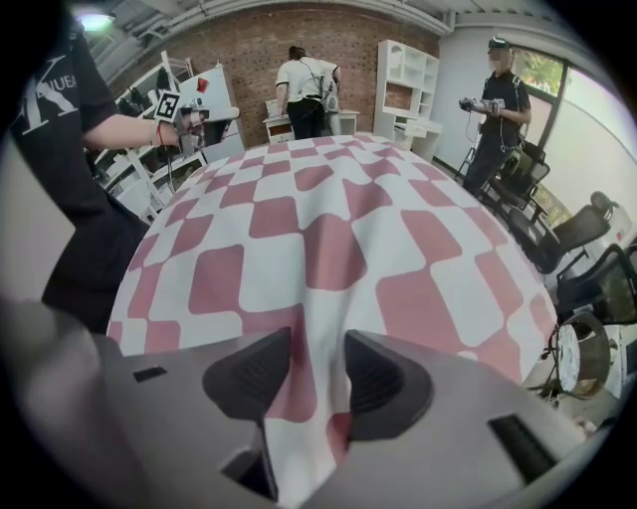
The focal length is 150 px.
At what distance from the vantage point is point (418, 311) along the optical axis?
0.111 m

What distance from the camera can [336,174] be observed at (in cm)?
24.5

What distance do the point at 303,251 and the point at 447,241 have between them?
0.163 metres

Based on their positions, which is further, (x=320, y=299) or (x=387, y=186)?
(x=387, y=186)

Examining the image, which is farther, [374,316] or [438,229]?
[438,229]

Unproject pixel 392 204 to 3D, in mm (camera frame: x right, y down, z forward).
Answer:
(94, -67, 181)

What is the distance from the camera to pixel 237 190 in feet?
0.840

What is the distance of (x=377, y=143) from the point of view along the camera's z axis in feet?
1.252

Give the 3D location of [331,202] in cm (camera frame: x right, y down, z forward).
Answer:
(1.5, -7.1, 19.3)

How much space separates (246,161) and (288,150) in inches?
4.91

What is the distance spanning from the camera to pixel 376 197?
0.656ft

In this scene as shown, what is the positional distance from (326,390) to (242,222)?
0.214m

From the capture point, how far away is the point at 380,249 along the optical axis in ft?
0.488

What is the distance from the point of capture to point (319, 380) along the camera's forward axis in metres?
0.093

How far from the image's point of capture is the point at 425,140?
6.478 ft

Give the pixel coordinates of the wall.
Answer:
(249,50)

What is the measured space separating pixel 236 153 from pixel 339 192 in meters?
2.155
